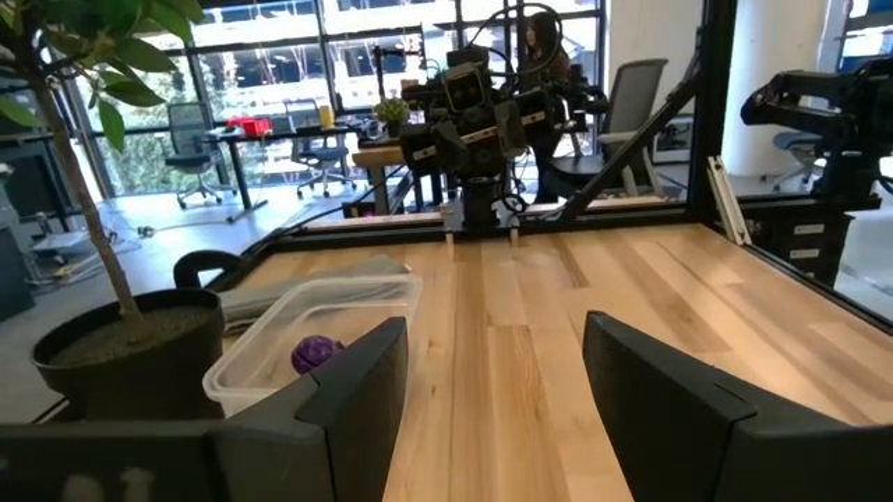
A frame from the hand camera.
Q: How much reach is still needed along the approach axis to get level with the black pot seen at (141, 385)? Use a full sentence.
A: The approach depth from the fingertips to the black pot seen at (141, 385) is about 16.0 centimetres.
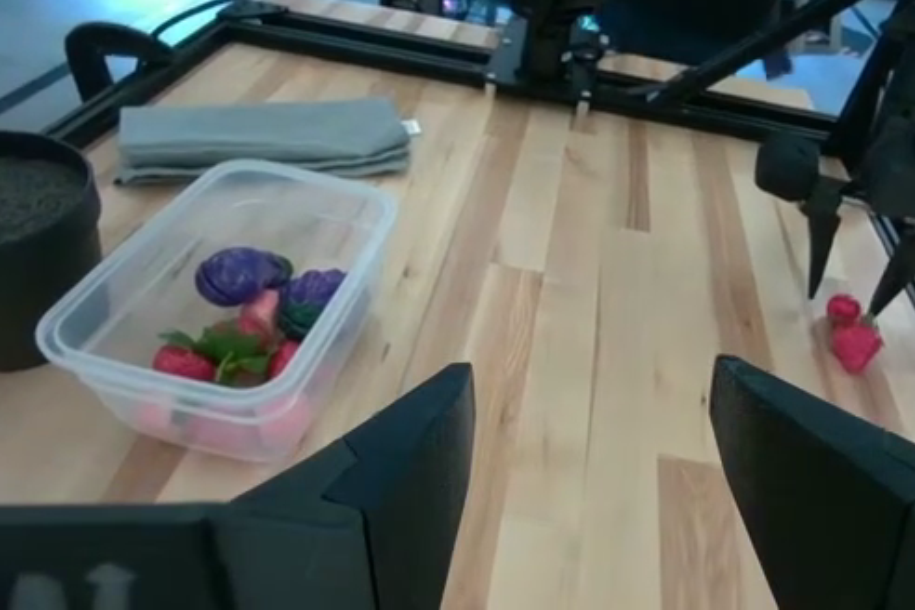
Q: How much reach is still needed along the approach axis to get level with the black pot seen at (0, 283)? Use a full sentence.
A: The approach depth from the fingertips to the black pot seen at (0, 283) is about 18.2 centimetres.
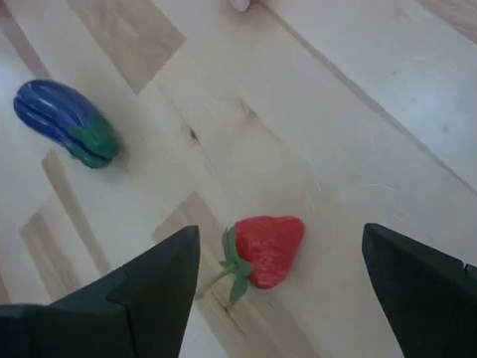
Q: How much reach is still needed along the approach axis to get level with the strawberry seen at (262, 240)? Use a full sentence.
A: The approach depth from the fingertips to the strawberry seen at (262, 240) is about 1.9 centimetres.
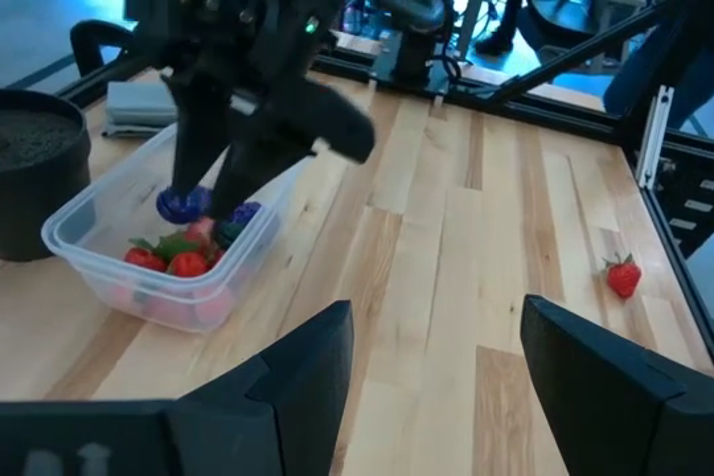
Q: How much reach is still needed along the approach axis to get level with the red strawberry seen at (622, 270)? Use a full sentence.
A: The approach depth from the fingertips to the red strawberry seen at (622, 270) is about 30.8 centimetres.
